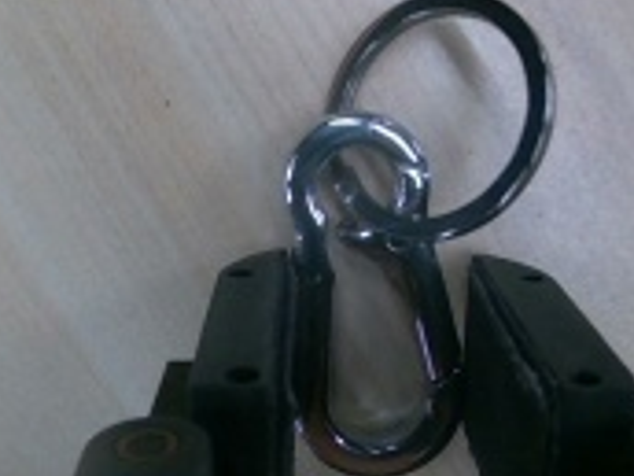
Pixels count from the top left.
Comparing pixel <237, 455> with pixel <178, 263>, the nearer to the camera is pixel <237, 455>.
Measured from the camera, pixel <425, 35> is 11 cm away.
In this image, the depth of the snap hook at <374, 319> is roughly 9 cm.
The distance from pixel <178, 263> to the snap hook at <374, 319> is 3 cm.
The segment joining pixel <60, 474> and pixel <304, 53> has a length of 7 cm.
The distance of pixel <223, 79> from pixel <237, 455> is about 5 cm.
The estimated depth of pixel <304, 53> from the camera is 11 cm.
